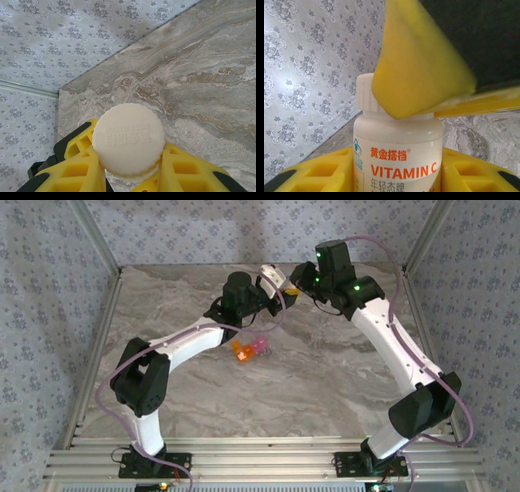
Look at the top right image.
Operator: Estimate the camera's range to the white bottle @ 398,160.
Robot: That's 62 millimeters.
